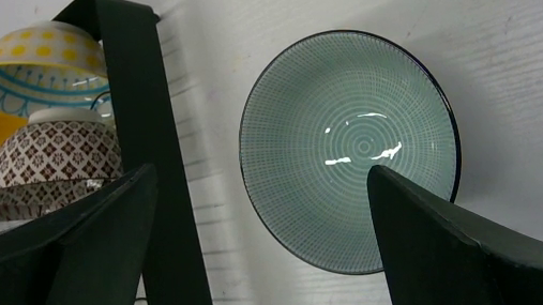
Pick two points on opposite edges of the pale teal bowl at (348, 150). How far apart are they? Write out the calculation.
Actual size ≈ 10.9 cm
Edge pixels: (265, 225), (425, 69)
Apparent size = √((425 − 265)² + (225 − 69)²) = 223 px
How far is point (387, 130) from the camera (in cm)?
23.5
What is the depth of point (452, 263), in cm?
8.2
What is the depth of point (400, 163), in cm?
22.2
